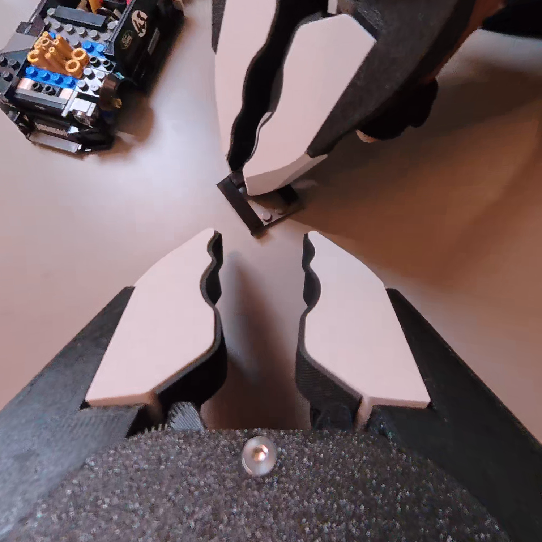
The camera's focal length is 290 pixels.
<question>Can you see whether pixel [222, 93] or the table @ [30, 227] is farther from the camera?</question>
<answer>The table @ [30, 227].</answer>
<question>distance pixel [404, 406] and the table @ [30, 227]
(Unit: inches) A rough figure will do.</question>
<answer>About 8 inches.</answer>
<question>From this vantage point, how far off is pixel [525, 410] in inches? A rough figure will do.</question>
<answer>About 5 inches.</answer>
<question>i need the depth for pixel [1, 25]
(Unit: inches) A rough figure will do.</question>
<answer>About 7 inches.</answer>
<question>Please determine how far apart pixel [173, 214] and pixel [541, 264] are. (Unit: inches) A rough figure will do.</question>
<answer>About 8 inches.</answer>
